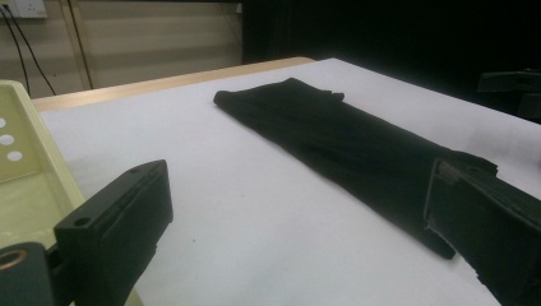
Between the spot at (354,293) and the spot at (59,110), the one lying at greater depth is the spot at (59,110).
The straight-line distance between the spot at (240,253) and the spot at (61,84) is 1474 millimetres.
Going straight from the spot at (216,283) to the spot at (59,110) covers 316 millimetres.
